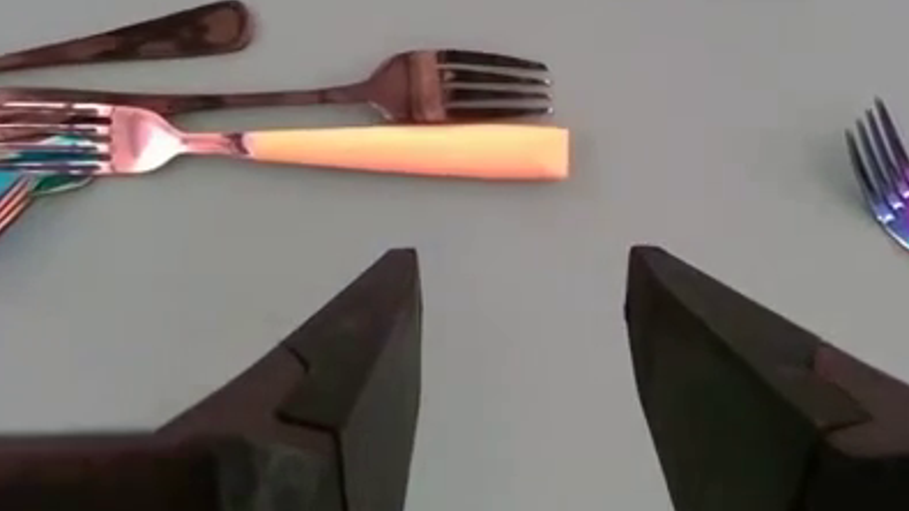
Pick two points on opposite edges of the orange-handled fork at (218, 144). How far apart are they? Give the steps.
Physical span ≈ 19.1 cm
Edge pixels: (25, 136), (567, 161)
Apparent span = √((567 − 25)² + (161 − 136)²) = 543 px
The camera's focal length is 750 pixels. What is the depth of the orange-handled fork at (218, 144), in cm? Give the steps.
Depth = focal length × physical span / apparent span = 750 × 19.1 / 543 = 26.4 cm
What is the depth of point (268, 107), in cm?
27.3
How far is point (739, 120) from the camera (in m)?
0.287
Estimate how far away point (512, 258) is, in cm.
27.2
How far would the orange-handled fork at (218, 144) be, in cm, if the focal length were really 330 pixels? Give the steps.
Depth = focal length × physical span / apparent span = 330 × 19.1 / 543 = 11.6 cm
